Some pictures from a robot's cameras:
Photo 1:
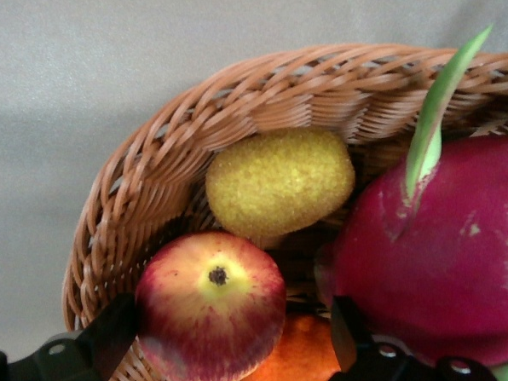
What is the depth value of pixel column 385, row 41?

roughly 17.7 cm

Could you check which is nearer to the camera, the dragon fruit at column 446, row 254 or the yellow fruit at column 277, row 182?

the dragon fruit

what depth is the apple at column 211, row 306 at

roughly 13.4 cm

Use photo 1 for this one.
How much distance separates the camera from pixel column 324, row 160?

roughly 13.1 cm

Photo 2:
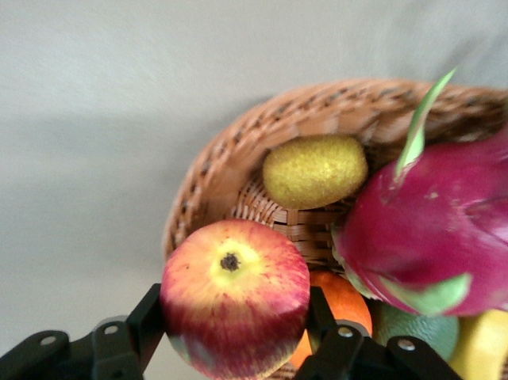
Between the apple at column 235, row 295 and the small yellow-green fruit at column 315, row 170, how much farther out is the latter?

roughly 6.4 cm

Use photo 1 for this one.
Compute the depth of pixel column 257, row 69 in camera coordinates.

roughly 12.2 cm

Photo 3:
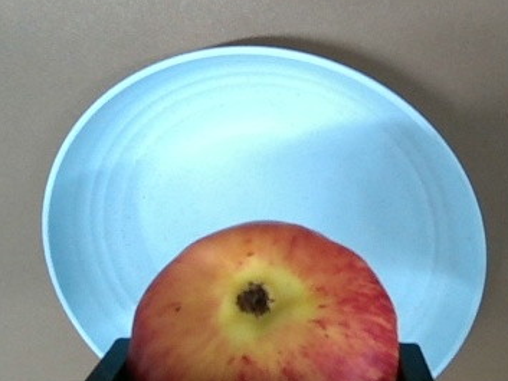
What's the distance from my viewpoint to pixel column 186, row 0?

roughly 23.4 cm

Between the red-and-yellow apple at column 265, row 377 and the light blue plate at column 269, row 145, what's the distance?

roughly 14.3 cm

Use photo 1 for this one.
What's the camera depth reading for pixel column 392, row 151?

roughly 15.7 cm

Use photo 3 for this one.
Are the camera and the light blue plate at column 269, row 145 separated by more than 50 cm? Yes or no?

no

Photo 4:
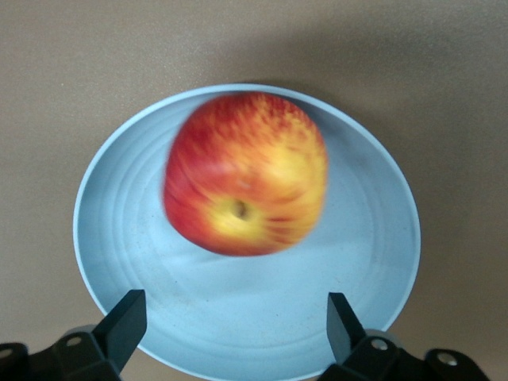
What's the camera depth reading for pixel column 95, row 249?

roughly 18.6 cm

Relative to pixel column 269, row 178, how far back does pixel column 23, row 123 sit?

roughly 7.0 cm

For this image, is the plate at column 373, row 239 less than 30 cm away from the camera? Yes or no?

yes

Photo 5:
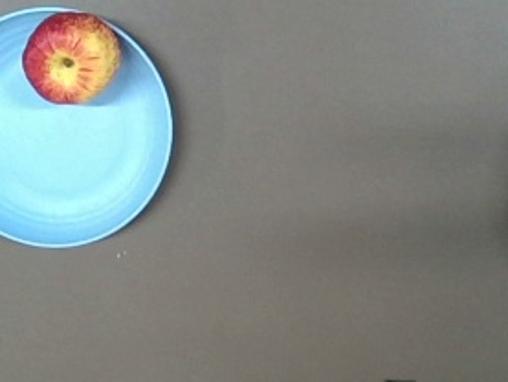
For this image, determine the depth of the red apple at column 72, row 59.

roughly 52.1 cm

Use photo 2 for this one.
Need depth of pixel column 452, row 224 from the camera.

roughly 14.4 cm

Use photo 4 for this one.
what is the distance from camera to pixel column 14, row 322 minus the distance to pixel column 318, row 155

roughly 12.7 cm

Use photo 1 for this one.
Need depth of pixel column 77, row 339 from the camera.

roughly 11.4 cm

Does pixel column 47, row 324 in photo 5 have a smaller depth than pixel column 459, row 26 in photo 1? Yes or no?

no

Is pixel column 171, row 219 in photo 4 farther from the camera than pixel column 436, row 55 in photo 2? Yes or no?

no

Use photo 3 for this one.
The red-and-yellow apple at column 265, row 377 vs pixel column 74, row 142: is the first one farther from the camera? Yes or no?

no

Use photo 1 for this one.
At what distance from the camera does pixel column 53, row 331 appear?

roughly 23.0 cm

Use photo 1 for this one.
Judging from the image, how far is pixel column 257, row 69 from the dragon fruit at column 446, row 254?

roughly 9.0 cm

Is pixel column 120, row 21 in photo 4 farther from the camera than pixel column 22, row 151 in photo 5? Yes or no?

no

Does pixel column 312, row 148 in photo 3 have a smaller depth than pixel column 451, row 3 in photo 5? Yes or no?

yes

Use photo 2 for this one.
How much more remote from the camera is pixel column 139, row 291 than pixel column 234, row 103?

roughly 5.8 cm

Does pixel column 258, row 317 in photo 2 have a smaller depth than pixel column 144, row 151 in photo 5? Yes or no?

yes

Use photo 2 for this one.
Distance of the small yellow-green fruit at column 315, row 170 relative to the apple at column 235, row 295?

roughly 9.4 cm

